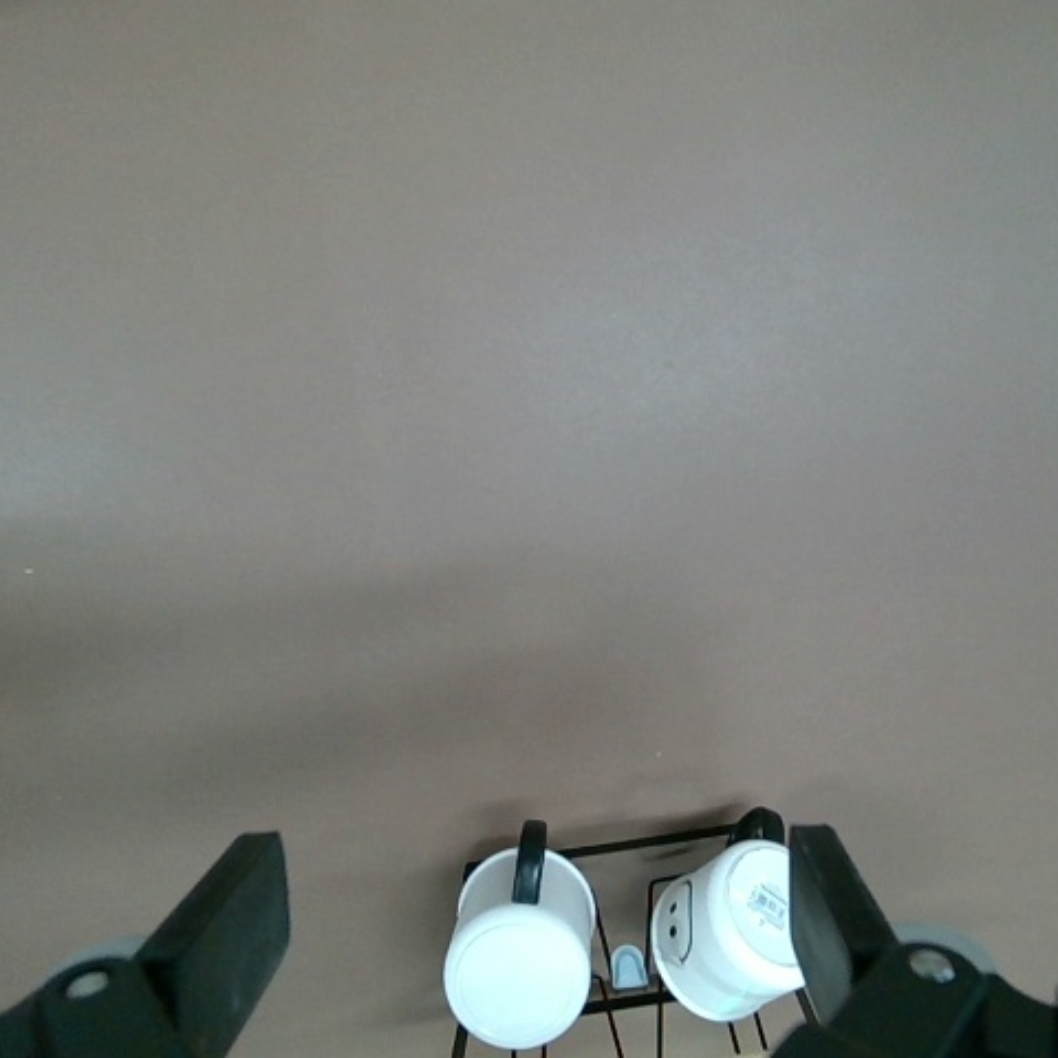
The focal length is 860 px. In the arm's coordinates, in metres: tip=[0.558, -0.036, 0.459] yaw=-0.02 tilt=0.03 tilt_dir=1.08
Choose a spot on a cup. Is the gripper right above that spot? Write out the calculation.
Cup: pixel (519, 948)
Going straight down, the gripper lands at: (567, 558)
Error right in the picture ≈ -0.029 m
Error up in the picture ≈ -0.212 m
Picture right, in the arm's axes = (cos(yaw), sin(yaw)) = (cos(-0.02), sin(-0.02)) = (1.000, -0.020)
Picture up, in the arm's axes = (-sin(yaw), cos(yaw)) = (0.020, 1.000)
Move = error right × picture right + error up × picture up = -0.029 × (1.000, -0.020) + (-0.212) × (0.020, 1.000) = (-0.033, -0.211) m
Goal = tip + move = (0.558, -0.036) + (-0.033, -0.211) = (0.525, -0.247) m
Length of the move = √((-0.033)² + (-0.211)²) = 0.214 m
Lined up (within 0.02 m)? 0.214 ≥ 0.02, so no
